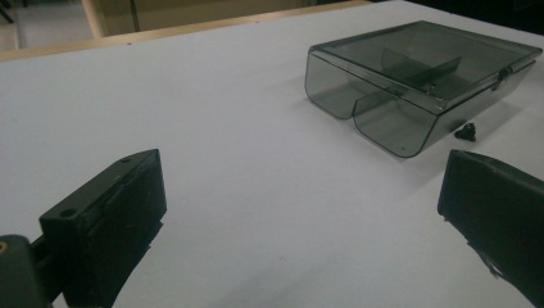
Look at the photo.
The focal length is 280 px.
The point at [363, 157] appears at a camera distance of 21.4 centimetres.
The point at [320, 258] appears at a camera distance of 14.8 centimetres.
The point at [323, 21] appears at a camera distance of 48.8 centimetres.
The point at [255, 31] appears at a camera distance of 43.0 centimetres.
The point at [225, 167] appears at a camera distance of 19.8 centimetres.
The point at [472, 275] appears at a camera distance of 14.5 centimetres.
